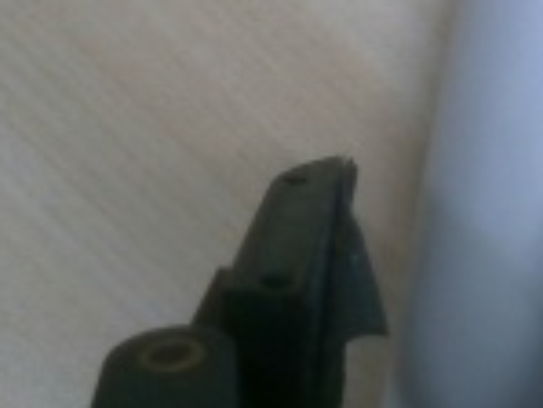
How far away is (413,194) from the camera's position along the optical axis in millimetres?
125

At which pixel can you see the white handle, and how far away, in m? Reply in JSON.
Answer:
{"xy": [530, 151], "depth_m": 0.096}

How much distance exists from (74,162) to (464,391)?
0.070m

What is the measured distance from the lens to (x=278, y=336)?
0.071m

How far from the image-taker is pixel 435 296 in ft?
0.351

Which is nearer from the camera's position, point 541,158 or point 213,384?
point 213,384

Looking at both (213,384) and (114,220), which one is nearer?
(213,384)

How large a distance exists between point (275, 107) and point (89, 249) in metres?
0.037

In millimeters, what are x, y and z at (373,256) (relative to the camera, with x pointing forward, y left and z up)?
(127, -17, -8)

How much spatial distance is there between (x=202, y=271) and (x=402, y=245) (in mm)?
32

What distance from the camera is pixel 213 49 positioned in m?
0.127

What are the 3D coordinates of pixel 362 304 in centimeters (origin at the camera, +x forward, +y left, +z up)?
(9.7, -1.1, -1.2)

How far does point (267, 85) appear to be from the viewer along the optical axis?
126 millimetres

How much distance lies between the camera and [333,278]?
0.082 meters

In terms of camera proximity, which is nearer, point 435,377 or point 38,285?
point 435,377

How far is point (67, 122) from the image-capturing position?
0.131m

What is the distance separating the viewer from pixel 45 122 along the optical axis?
13.1cm
